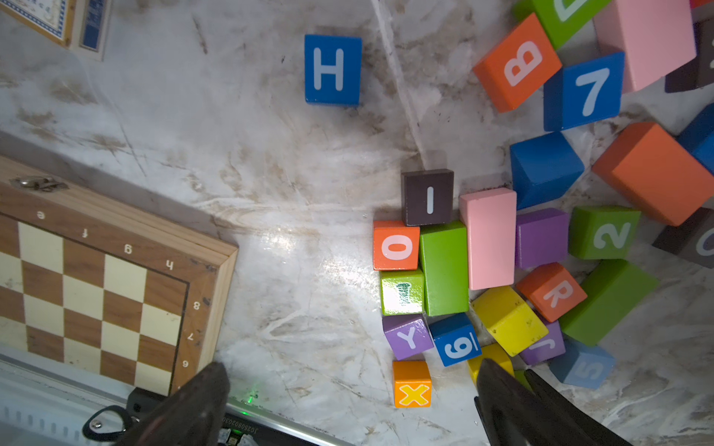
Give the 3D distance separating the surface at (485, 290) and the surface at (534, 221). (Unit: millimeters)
Approx. 58 millimeters
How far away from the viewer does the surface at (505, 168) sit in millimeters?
Approx. 158 millimeters
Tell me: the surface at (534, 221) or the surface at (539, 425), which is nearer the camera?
The surface at (539, 425)
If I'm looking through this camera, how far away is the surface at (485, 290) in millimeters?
Approx. 186 millimeters
